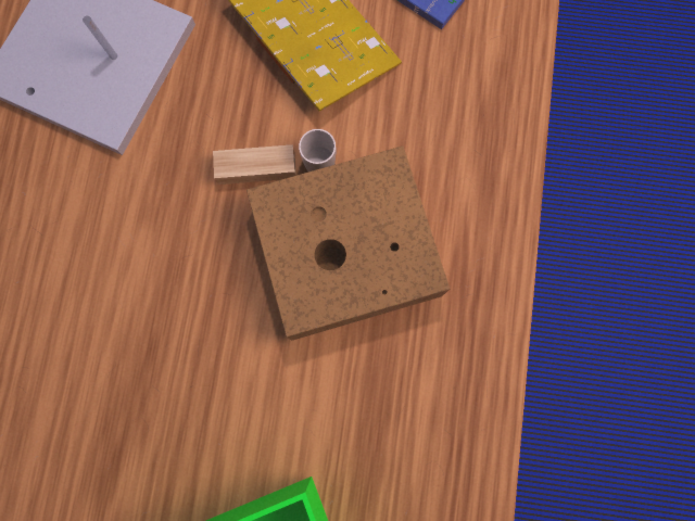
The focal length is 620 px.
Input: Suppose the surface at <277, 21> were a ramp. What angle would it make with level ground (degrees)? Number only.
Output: 14
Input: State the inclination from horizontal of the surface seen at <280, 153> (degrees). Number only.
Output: 0
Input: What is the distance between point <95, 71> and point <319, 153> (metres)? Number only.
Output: 0.236
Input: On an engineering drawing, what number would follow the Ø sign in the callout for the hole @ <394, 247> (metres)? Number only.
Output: 0.008
